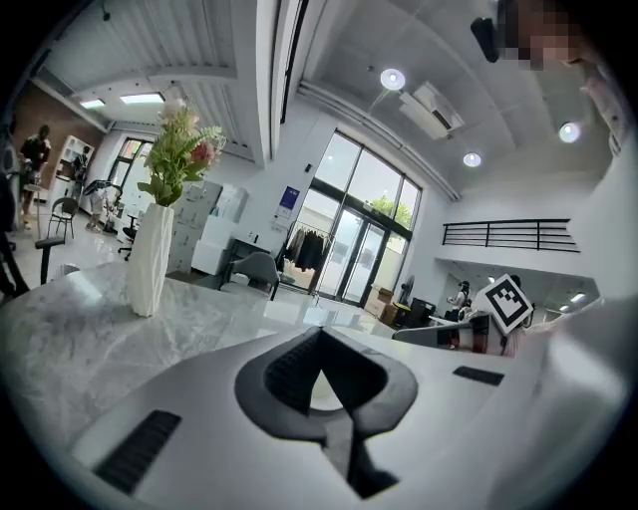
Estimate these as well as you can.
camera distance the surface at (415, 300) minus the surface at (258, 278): 233 cm
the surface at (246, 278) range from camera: 266 cm
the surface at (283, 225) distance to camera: 306 cm
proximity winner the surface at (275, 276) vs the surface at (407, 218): The surface at (275, 276)
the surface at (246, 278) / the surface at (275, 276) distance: 152 cm
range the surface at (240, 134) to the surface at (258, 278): 283 cm
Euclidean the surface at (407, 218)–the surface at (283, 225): 377 cm
